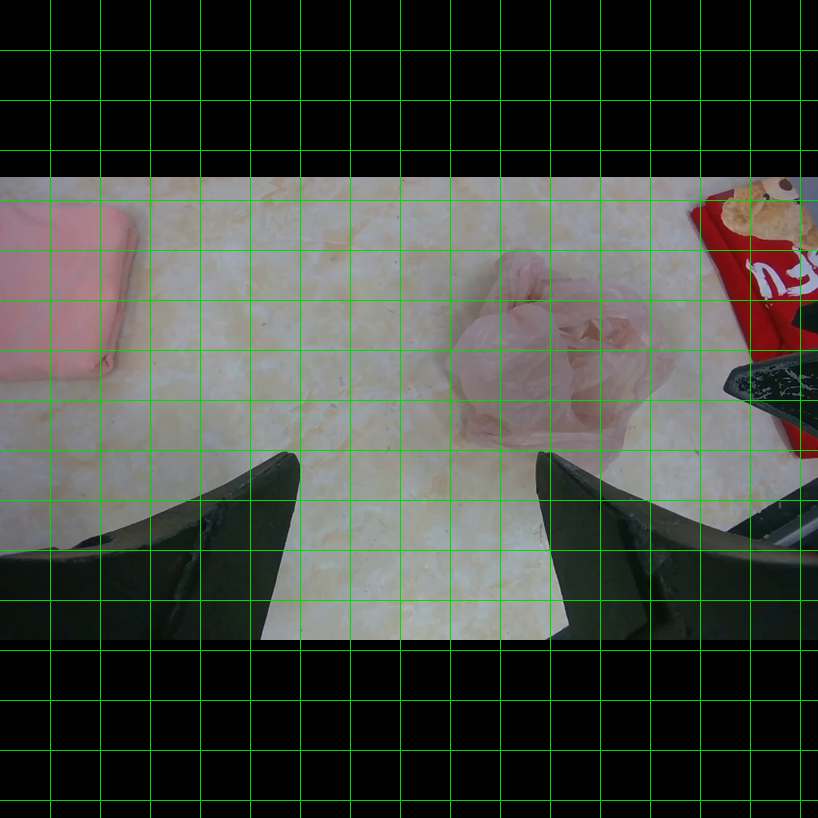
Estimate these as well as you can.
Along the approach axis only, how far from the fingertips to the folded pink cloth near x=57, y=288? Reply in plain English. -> 24 cm in the pointing direction.
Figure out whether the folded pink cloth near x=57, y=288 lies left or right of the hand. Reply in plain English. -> Left.
